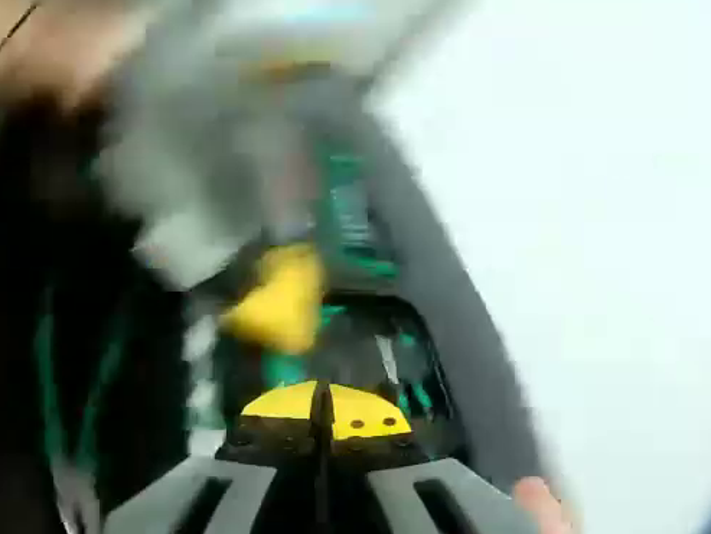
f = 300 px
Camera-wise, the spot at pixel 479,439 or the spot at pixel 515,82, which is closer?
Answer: spot at pixel 479,439
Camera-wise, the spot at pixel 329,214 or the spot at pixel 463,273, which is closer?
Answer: spot at pixel 329,214
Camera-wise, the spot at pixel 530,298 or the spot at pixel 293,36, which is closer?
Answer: spot at pixel 530,298
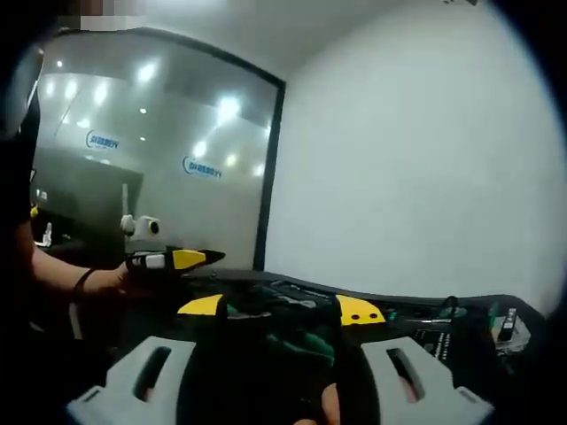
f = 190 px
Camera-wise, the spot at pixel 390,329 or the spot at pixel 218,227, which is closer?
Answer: spot at pixel 390,329
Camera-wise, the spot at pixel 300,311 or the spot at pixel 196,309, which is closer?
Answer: spot at pixel 196,309
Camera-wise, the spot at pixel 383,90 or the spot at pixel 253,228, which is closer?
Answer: spot at pixel 383,90
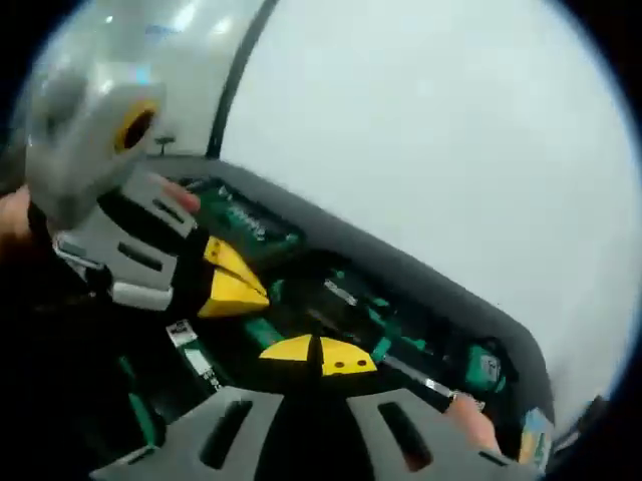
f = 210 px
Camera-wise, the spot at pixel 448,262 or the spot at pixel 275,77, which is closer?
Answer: spot at pixel 448,262
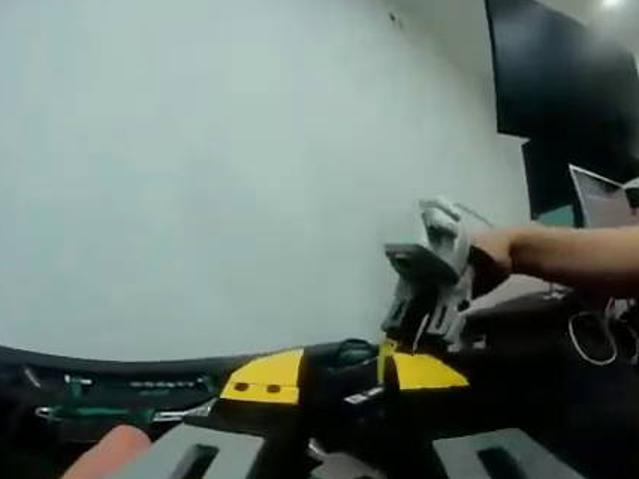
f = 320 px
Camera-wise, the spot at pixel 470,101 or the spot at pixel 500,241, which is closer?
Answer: spot at pixel 500,241
